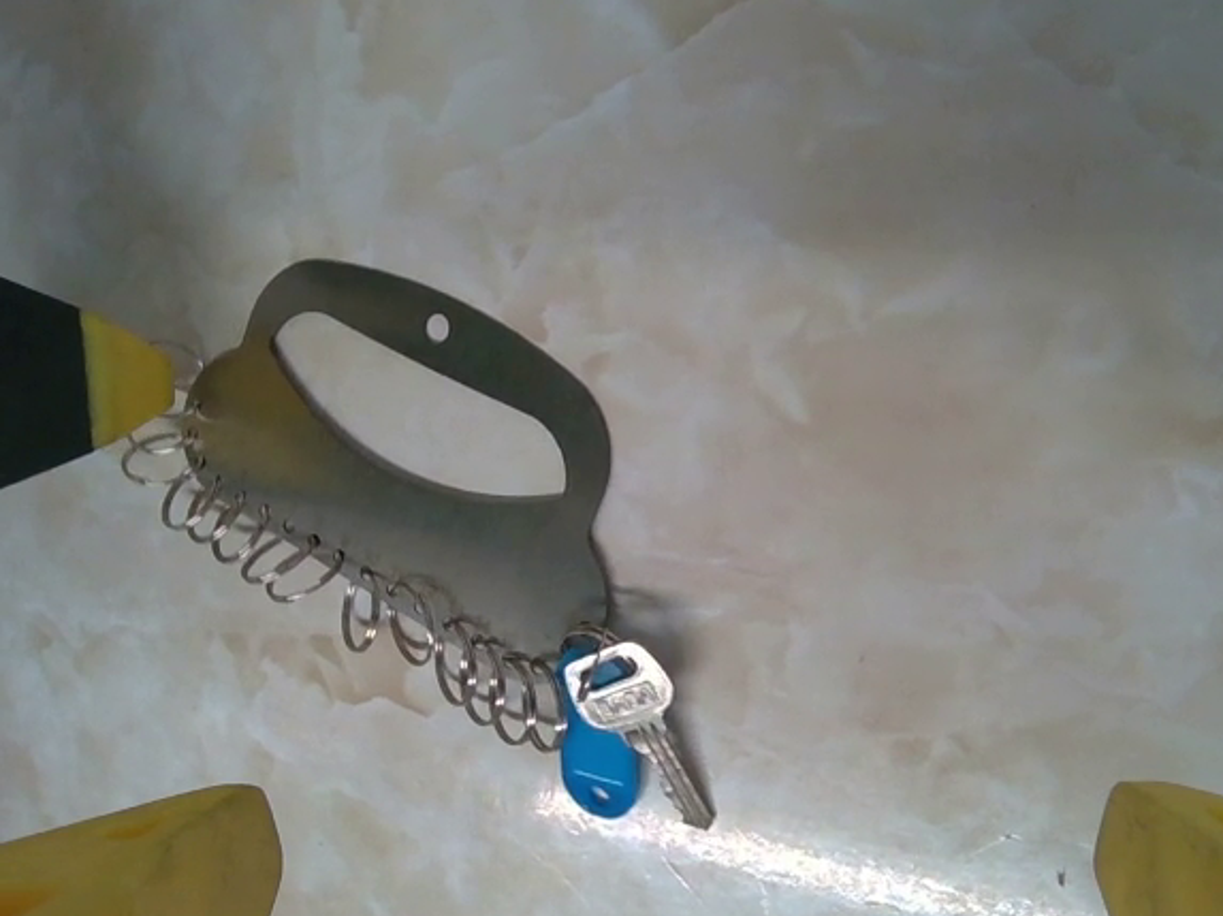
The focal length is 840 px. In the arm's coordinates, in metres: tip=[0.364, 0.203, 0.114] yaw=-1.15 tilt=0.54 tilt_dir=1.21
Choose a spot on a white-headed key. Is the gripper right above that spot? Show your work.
White-headed key: at (628, 707)
Where the gripper would land: (865, 630)
Gap right in the image ≈ -0.056 m
Gap up in the image ≈ -0.023 m
Image right, in the arm's axes = (cos(yaw), sin(yaw)) = (cos(-1.15), sin(-1.15)) = (0.408, -0.913)
Image up, in the arm's axes = (-sin(yaw), cos(yaw)) = (0.913, 0.408)
Move = gap right · image right + gap up · image up = -0.056 · (0.408, -0.913) + (-0.023) · (0.913, 0.408) = (-0.044, 0.042) m
Goal = tip + move = (0.364, 0.203) + (-0.044, 0.042) = (0.320, 0.245) m
Distance to move = √((-0.044)² + 0.042²) = 0.061 m
Lined up (within 0.02 m)? 0.061 ≥ 0.02, so no
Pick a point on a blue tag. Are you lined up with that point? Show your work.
Blue tag: at (600, 767)
Where the gripper would land: (865, 630)
Gap right in the image ≈ -0.065 m
Gap up in the image ≈ -0.040 m
Image right, in the arm's axes = (cos(yaw), sin(yaw)) = (cos(-1.15), sin(-1.15)) = (0.408, -0.913)
Image up, in the arm's axes = (-sin(yaw), cos(yaw)) = (0.913, 0.408)
Move = gap right · image right + gap up · image up = -0.065 · (0.408, -0.913) + (-0.040) · (0.913, 0.408) = (-0.063, 0.043) m
Goal = tip + move = (0.364, 0.203) + (-0.063, 0.043) = (0.301, 0.246) m
Distance to move = √((-0.063)² + 0.043²) = 0.076 m
Lined up (within 0.02 m)? 0.076 ≥ 0.02, so no
